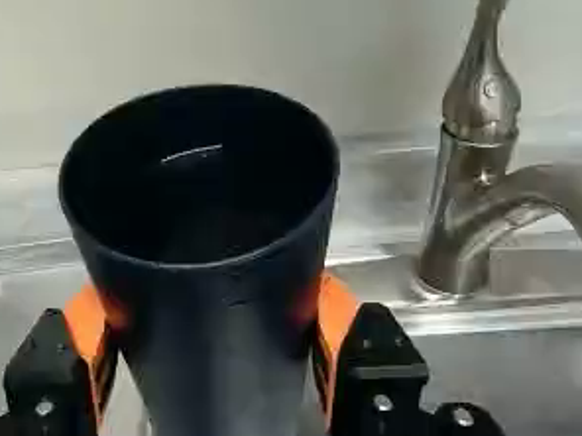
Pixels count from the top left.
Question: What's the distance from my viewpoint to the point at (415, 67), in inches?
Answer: 16.9in

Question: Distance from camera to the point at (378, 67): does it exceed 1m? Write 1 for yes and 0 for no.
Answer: 0

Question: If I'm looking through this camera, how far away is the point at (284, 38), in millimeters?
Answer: 394mm

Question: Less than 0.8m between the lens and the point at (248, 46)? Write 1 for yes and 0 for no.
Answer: 1

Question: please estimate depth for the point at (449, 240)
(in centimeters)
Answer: 39.3cm

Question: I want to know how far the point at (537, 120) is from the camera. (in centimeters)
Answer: 47.7cm

